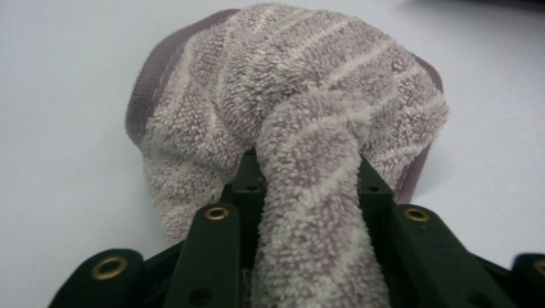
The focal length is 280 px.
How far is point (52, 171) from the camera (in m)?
0.128
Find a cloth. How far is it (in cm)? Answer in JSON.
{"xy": [289, 96], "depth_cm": 8.6}
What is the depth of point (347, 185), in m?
0.072
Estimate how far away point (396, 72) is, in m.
0.100
